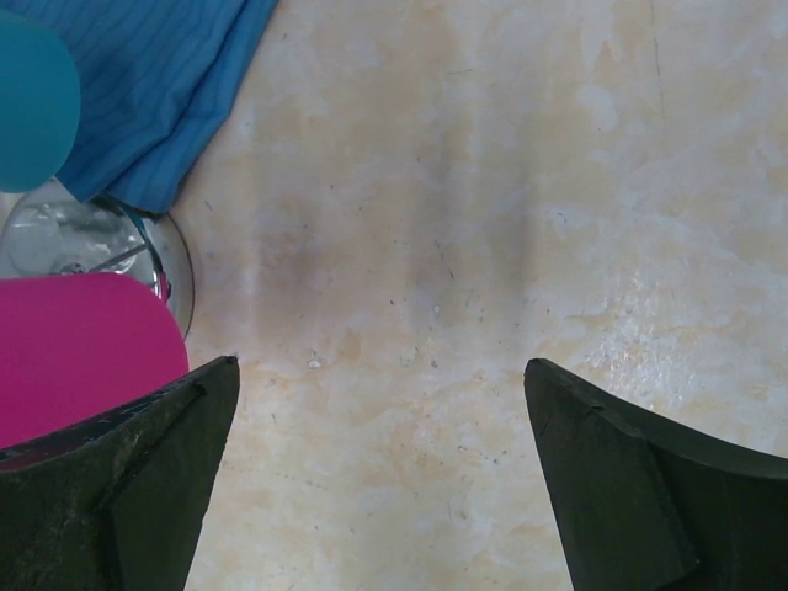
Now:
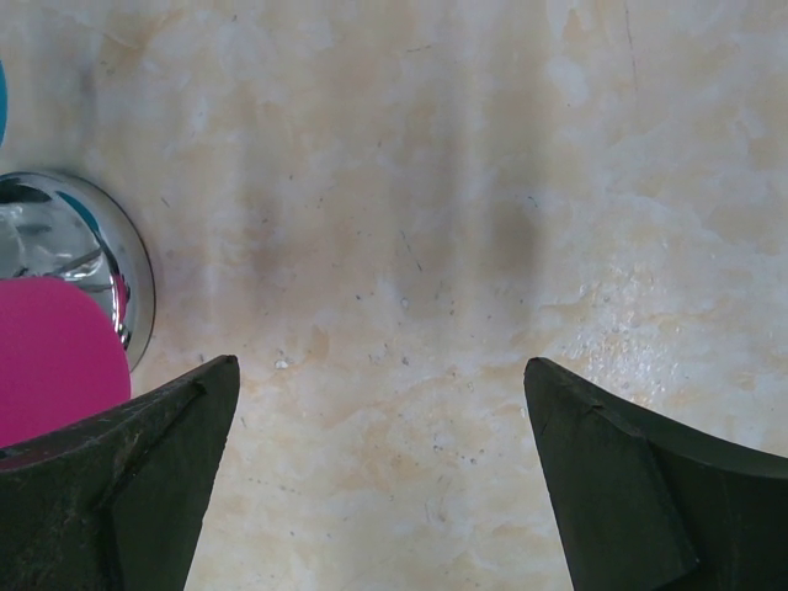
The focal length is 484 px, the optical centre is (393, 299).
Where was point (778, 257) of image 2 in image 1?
out of view
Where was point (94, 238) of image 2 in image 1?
[140, 237]
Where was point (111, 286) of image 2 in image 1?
[155, 283]
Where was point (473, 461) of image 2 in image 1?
[496, 461]
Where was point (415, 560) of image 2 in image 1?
[436, 557]
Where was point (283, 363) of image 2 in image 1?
[316, 363]
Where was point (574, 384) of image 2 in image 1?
on the gripper
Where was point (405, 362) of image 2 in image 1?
[434, 365]
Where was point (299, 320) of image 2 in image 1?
[334, 322]
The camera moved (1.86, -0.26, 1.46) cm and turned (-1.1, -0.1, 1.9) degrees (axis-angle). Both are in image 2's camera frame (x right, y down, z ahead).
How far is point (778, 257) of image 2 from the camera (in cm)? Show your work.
Same point in image 1: out of view, so can't triangulate
Depth by eye ≈ 21.4 cm
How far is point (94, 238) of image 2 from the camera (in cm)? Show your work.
Same point in image 1: (140, 237)
Lens distortion: small
Without the rotation = (140, 237) rotated by (1.1, 0.1, -1.9) degrees = (138, 236)
Parallax in x = 138 − 94 = 44 px
Pixels from centre = 138 − 393 = -255 px
Depth = (focal length × move right − pixels from centre × move ahead) / parallax = (484 × 1.86 − (-255) × 1.46) / 44 = (900.24 − (-372.3)) / 44 = 1272.54 / 44 = 28.9 cm
